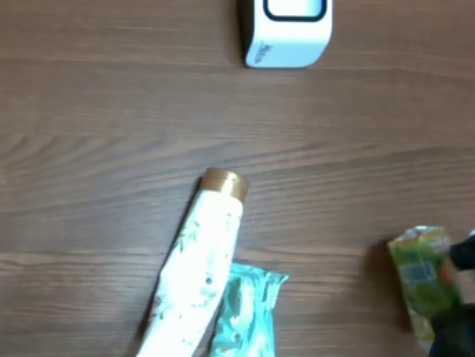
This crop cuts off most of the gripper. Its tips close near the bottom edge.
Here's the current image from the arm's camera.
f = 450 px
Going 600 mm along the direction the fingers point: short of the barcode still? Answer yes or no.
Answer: No
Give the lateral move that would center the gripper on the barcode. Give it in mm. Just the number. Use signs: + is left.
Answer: -228
